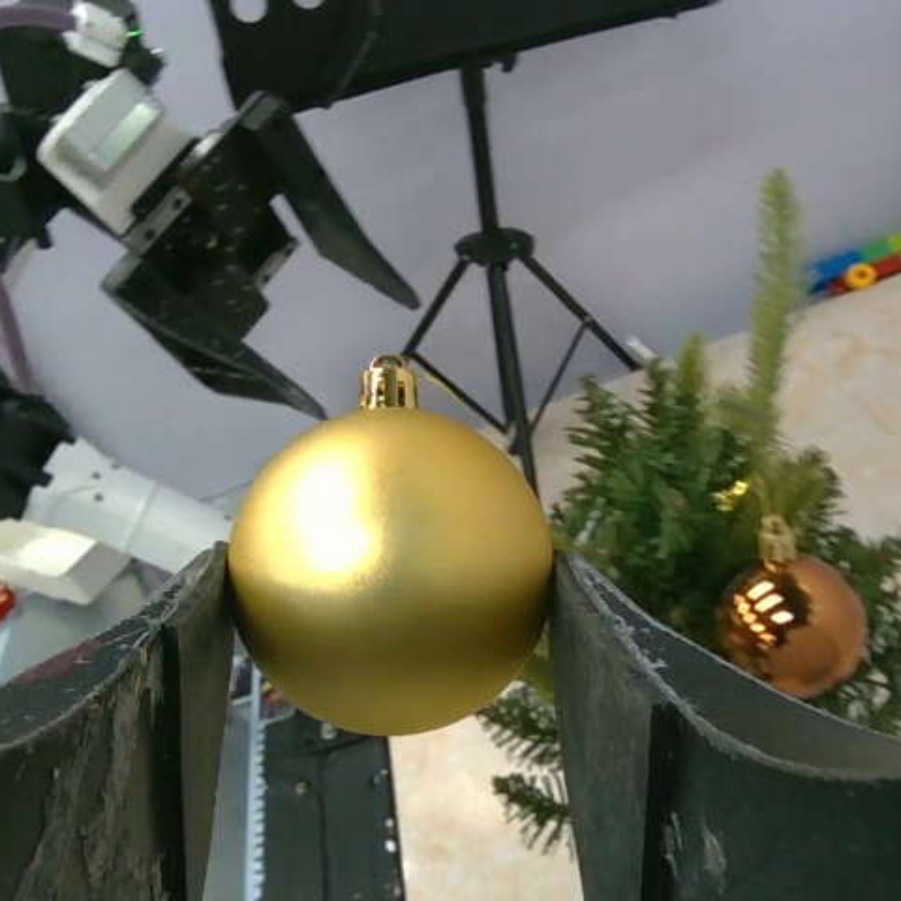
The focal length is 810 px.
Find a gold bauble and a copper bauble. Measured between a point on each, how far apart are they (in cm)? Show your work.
Gold bauble: pixel (387, 530), depth ≈ 12.3 cm
Copper bauble: pixel (791, 618), depth ≈ 25.2 cm
Gap across the image ≈ 12.7 cm
Depth gap = 25.2 − 12.3 = 12.9 cm
Straight-line distance = √(gap across the image² + depth gap²) = √(12.7² + 12.9²) = 18.1 cm
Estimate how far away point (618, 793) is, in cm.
9.5
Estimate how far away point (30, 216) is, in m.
0.442
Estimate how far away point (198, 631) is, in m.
0.105
